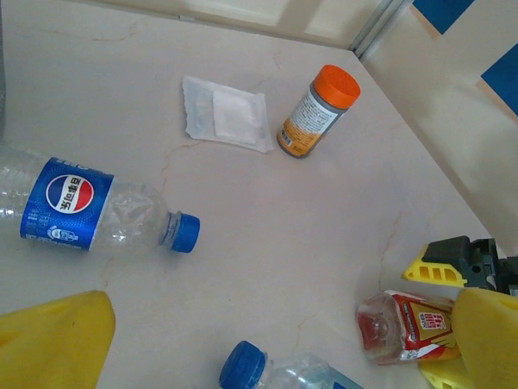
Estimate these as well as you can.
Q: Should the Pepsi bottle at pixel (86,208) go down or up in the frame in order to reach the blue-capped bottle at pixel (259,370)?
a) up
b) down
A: b)
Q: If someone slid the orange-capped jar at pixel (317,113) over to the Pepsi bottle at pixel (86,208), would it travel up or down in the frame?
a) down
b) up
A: a)
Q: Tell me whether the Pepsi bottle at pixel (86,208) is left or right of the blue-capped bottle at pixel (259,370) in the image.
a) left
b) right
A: a)
